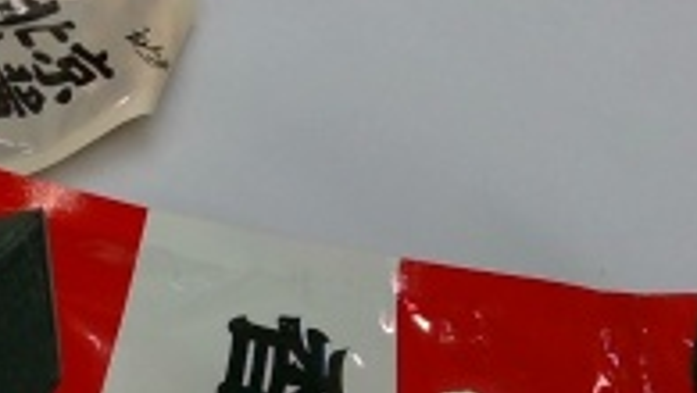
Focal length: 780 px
What is the distance between the camera and the spot at <487, 305>, in millimeters? Use a full sentence.
From the viewpoint of this photo, the spot at <487, 305> is 176 millimeters away.

How far off is the spot at <141, 355> from the spot at <126, 294>, in millimeters? Use a full sentence.
A string stretched from the spot at <126, 294> to the spot at <141, 355> would measure 13 millimeters.

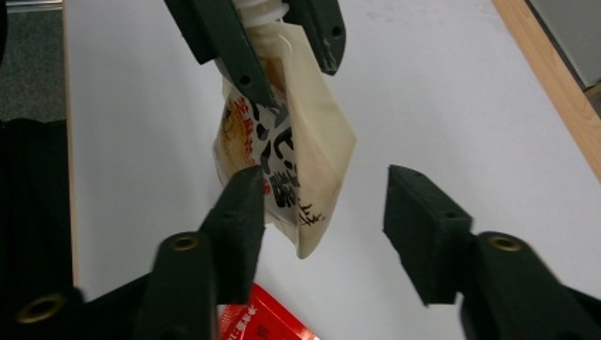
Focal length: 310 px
What is the distance between the camera and the pouch at <308, 150>, in millimeters? Use a full sentence.
From the viewpoint of this photo, the pouch at <308, 150> is 86 millimeters away.

How far off is the spot at <29, 162> from the pouch at <308, 150>, in millimeters? Use a full sentence.
A string stretched from the pouch at <308, 150> to the spot at <29, 162> would measure 384 millimeters.

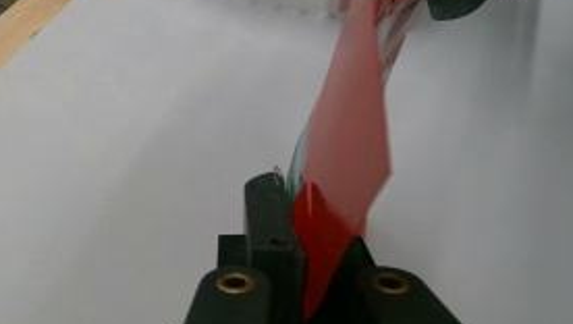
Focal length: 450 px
What is the distance between the camera and the spot at <156, 264>, in millimeters? Use a full sentence.
From the viewpoint of this photo, the spot at <156, 264> is 269 millimeters away.

How far off is the spot at <111, 3> from the spot at <567, 50>, in millimeters? Use a full sentence.
A string stretched from the spot at <567, 50> to the spot at <111, 3> would measure 403 millimeters.

